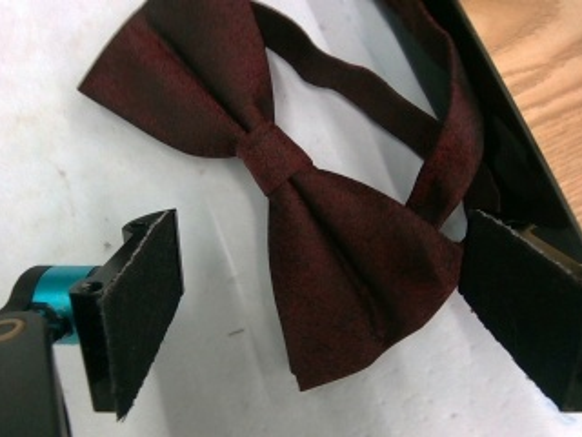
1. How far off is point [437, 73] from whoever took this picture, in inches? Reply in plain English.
Close to 5.1 inches.
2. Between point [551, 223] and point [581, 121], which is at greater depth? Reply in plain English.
Probably point [581, 121].
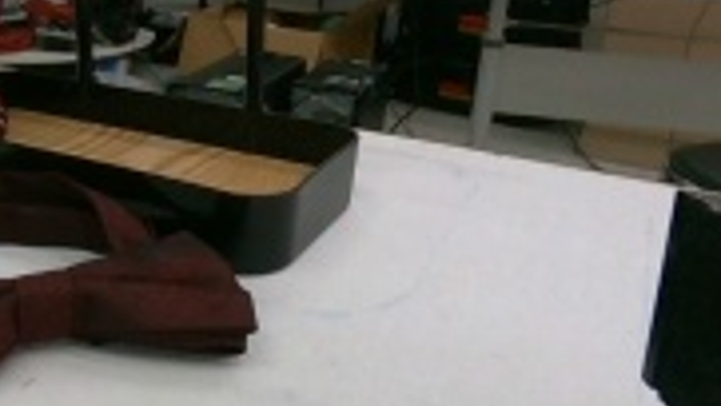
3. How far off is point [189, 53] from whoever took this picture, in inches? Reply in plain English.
Close to 105.9 inches.
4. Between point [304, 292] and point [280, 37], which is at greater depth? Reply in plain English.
Probably point [280, 37].
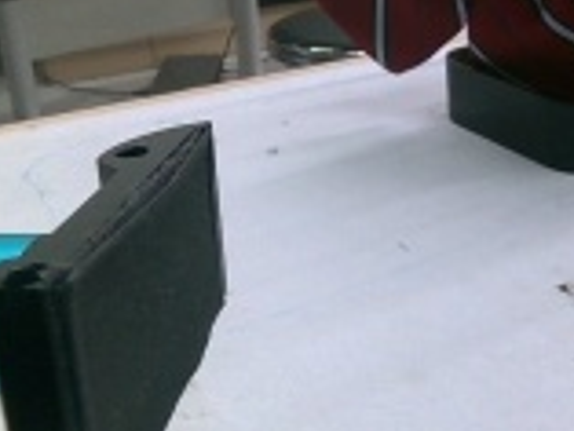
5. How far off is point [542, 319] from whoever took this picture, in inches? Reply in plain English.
Close to 8.8 inches.
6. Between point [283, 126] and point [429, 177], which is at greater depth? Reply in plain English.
Probably point [283, 126].
